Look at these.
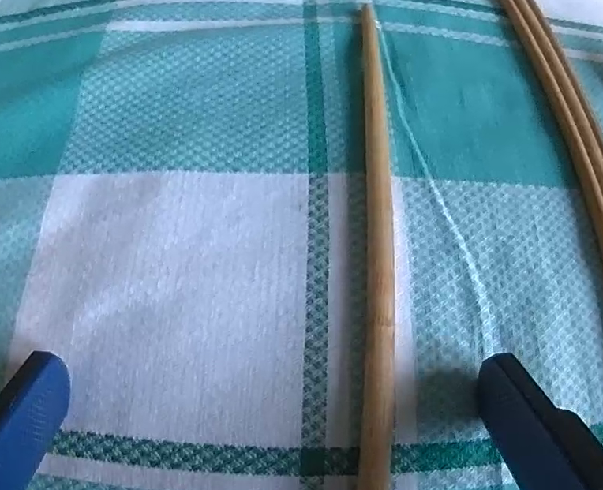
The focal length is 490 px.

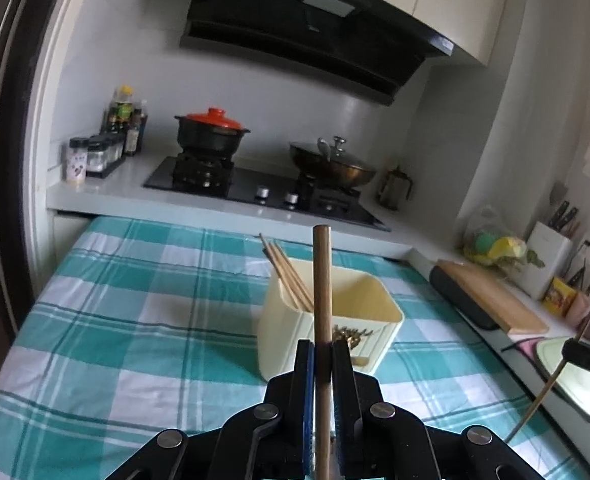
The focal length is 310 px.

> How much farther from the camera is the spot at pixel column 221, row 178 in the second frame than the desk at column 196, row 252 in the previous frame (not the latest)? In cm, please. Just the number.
80.5
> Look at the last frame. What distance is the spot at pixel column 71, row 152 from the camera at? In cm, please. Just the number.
61.2
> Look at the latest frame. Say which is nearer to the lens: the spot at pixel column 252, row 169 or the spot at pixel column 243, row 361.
spot at pixel column 243, row 361
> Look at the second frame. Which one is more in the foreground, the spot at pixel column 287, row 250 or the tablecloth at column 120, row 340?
tablecloth at column 120, row 340
